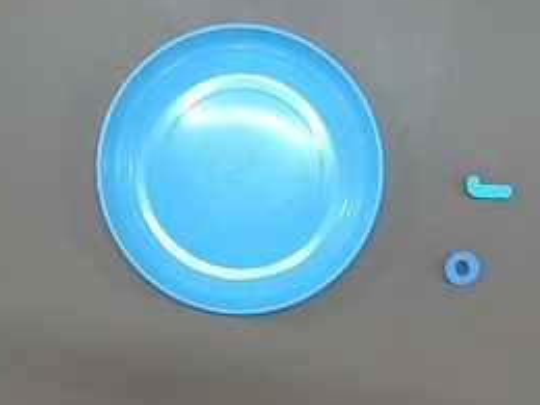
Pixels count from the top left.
Input: How wide is the blue plate from the gripper's point of view?
Output: Around 7.7 in.
